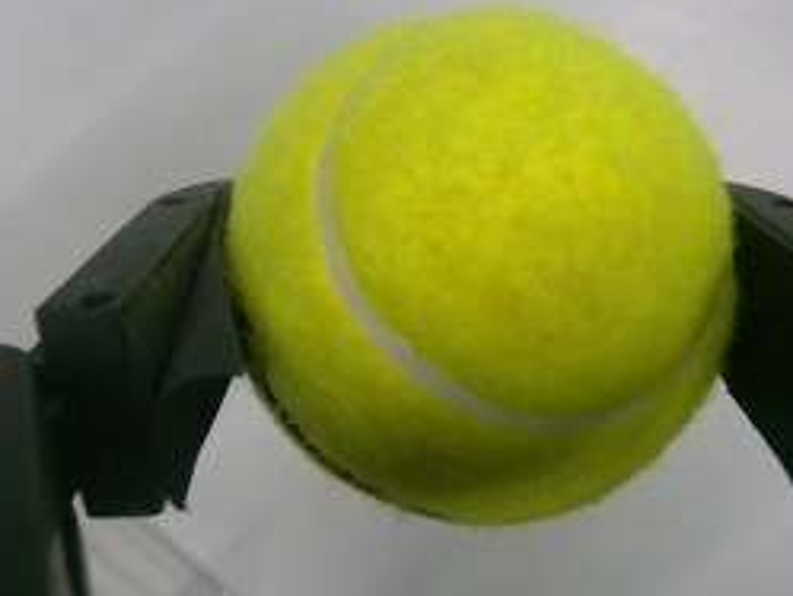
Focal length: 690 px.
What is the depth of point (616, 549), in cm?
21.7
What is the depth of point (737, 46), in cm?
19.4
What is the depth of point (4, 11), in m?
0.175
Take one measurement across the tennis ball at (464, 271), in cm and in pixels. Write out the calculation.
True size ≈ 6.4 cm
Opposite edges: (240, 317), (727, 219)
Size in pixels = √((727 - 240)² + (317 - 219)²) = 497 px
